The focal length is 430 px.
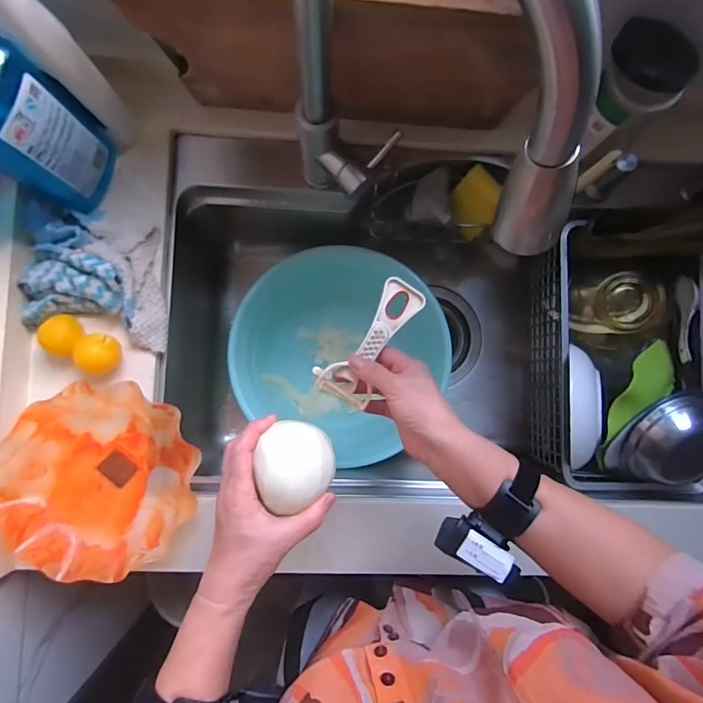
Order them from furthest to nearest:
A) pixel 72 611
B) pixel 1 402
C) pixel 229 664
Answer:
pixel 72 611
pixel 1 402
pixel 229 664

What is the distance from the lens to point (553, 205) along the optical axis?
287 millimetres

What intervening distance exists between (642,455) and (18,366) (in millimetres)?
768

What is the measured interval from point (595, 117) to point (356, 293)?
39.1 centimetres

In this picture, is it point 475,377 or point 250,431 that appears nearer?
point 250,431

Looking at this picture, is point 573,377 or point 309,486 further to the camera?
point 573,377

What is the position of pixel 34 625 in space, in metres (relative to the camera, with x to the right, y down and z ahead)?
(-0.415, 0.361, 0.593)

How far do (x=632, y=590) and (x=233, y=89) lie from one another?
62.3cm

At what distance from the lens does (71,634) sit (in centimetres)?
65.8

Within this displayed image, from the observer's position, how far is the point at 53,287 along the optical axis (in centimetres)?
49.9

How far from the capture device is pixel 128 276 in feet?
1.685

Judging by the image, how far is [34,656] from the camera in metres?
0.591

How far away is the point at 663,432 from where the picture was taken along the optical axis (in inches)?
21.20

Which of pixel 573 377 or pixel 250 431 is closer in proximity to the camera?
pixel 250 431

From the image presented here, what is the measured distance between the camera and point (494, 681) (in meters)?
0.283

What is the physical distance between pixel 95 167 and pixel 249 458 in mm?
385

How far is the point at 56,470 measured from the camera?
522 millimetres

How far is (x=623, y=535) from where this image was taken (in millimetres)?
327

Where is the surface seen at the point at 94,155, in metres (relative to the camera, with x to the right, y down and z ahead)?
(-0.287, -0.219, 0.497)

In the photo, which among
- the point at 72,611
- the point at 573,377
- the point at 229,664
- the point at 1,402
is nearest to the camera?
the point at 229,664

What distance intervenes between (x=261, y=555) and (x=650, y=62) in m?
0.588

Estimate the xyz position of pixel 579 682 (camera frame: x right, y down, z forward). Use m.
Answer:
(0.134, 0.194, 0.250)

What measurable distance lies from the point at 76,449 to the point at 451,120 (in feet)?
1.972
